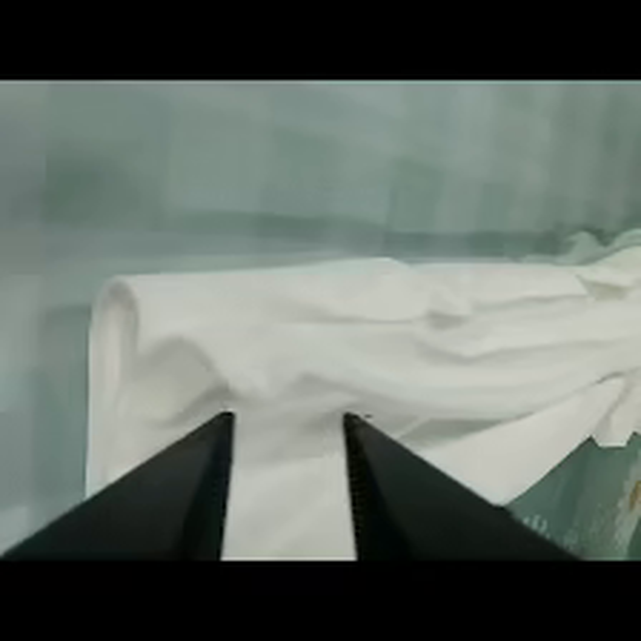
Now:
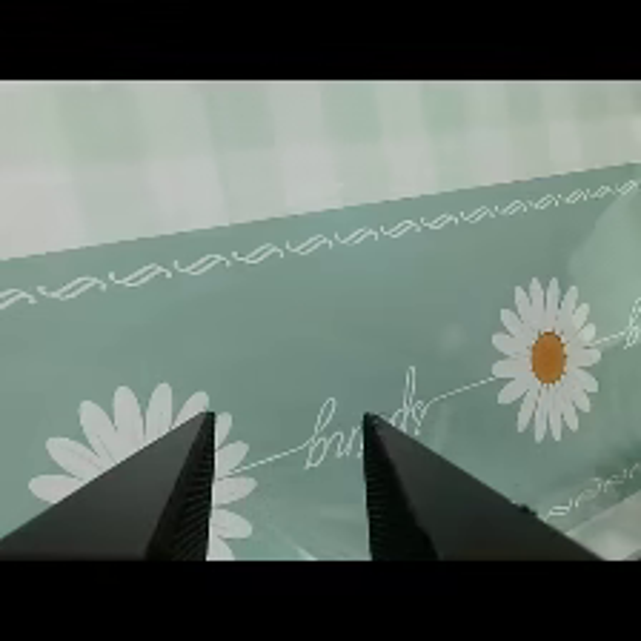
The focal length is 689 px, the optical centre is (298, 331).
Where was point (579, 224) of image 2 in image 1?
[576, 466]
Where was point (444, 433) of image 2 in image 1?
out of view
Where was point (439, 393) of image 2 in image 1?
out of view
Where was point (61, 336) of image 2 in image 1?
out of view
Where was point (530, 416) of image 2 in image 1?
out of view
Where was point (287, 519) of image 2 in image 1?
out of view
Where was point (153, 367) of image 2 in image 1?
out of view
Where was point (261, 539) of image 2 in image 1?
out of view
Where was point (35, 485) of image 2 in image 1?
out of view
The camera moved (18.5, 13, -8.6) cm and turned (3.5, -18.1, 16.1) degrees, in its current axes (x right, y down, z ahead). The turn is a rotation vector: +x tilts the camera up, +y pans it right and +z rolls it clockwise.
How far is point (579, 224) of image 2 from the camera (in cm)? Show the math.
In image 1: (576, 466)
Lens distortion: small
With the camera's turn undone = (576, 466) rotated by (-3.5, 18.1, -16.1) degrees = (924, 407)
Shift in x = 924 - 579 = 345 px
Pixels from centre = 924 - 298 = 626 px
Depth = (focal length * move right - pixels from centre * move ahead) / shift = (689 * 18.5 - 626 * (-8.6)) / 345 = (12746.5 - (-5383.6)) / 345 = 18130.1 / 345 = 52.6 cm
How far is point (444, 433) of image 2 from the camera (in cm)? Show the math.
In image 1: out of view, so can't triangulate
Depth by eye: about 44.7 cm
